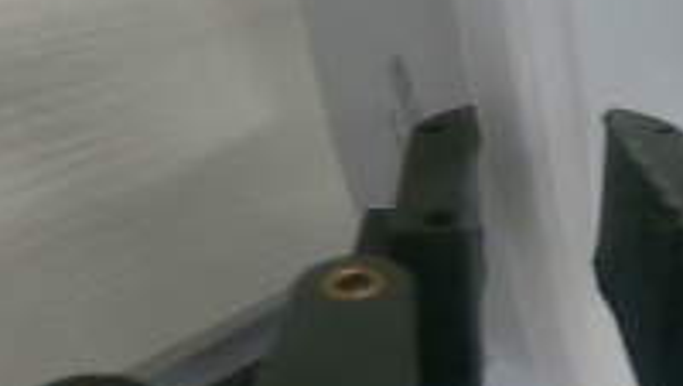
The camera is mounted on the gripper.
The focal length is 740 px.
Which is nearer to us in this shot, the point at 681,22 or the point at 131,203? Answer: point at 681,22
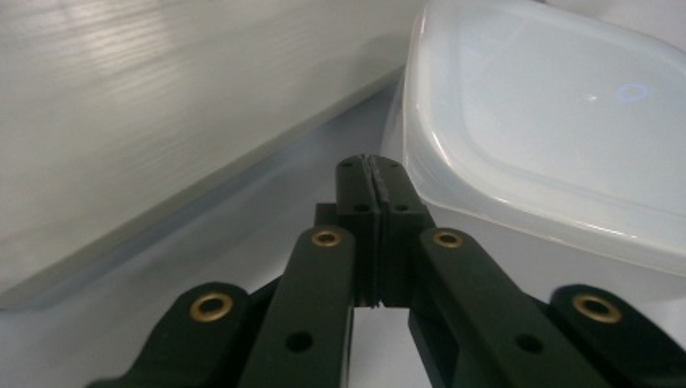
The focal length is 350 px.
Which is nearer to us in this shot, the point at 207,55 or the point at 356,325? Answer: point at 356,325
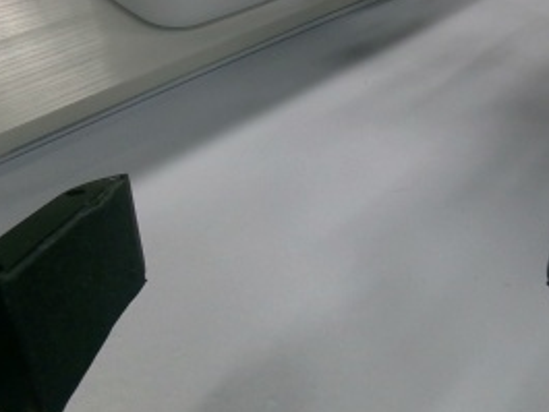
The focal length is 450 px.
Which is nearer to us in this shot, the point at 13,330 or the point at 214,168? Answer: point at 13,330
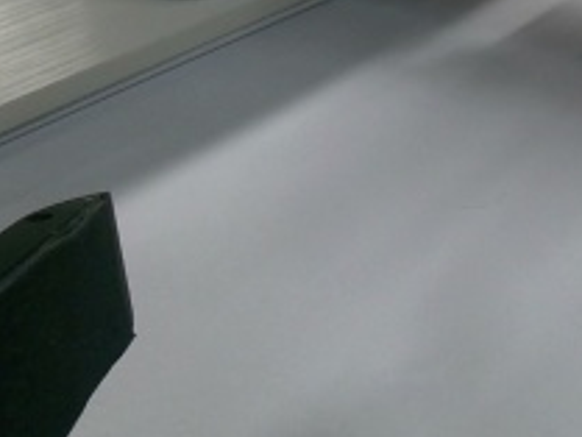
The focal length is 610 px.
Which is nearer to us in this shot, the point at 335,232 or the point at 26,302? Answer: point at 26,302
